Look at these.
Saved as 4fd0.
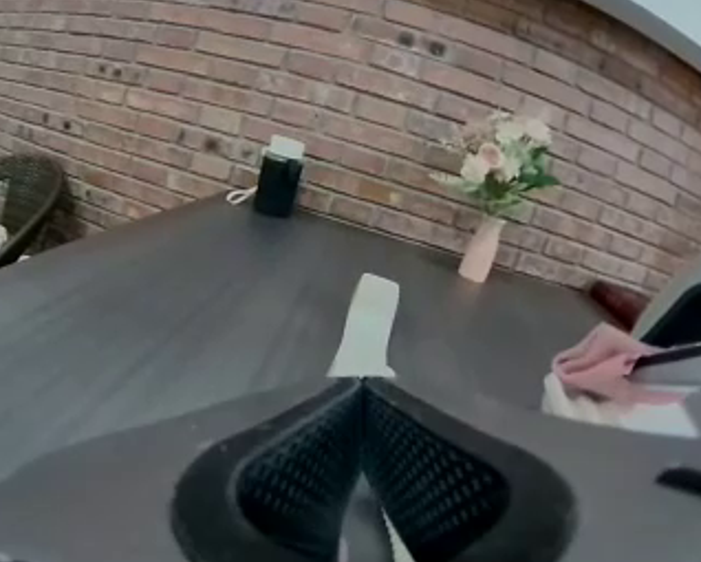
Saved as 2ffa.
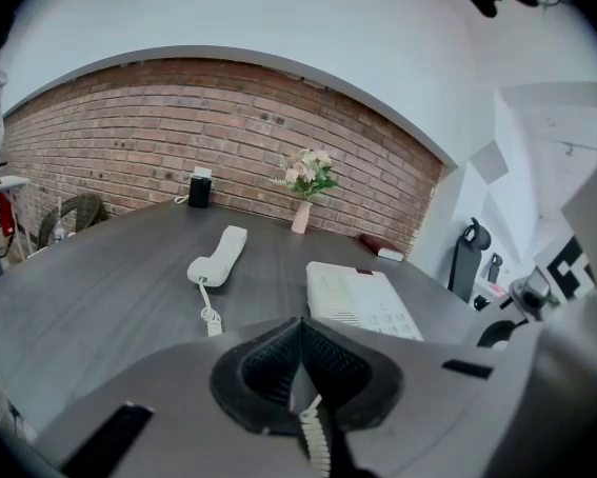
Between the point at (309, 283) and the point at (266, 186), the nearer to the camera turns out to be the point at (309, 283).
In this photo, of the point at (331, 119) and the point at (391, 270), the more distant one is the point at (331, 119).
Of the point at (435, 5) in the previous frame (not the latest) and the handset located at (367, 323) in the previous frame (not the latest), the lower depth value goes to the handset located at (367, 323) in the previous frame (not the latest).
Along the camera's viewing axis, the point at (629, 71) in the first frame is 56.1 cm out.
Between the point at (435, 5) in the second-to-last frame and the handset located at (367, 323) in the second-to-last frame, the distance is 70.4 cm.
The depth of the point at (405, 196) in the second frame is 84.8 cm.
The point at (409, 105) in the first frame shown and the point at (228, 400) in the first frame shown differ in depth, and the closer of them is the point at (228, 400) in the first frame shown.
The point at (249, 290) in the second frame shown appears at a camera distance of 24.5 cm.
